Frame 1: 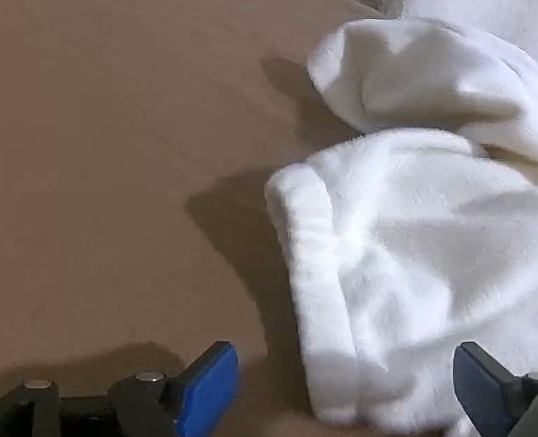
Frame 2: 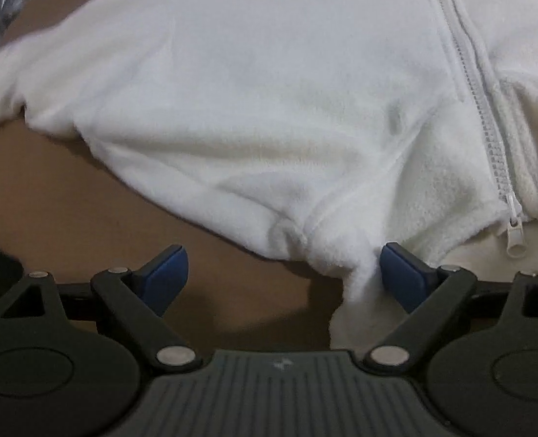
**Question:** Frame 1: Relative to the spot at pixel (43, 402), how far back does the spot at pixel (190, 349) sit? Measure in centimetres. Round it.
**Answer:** Something like 10 centimeters.

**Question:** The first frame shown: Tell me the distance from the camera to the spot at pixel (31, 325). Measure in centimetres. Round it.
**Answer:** Roughly 17 centimeters.

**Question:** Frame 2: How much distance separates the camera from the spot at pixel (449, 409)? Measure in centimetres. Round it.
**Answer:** Estimated at 5 centimeters.

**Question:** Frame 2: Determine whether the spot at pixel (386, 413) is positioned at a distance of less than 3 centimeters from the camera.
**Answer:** No.

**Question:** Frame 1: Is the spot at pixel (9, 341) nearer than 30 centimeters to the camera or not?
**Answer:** Yes.

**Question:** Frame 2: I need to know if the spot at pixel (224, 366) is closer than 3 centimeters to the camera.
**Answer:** No.

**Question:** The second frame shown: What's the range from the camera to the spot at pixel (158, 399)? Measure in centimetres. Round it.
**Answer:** That's 6 centimeters.

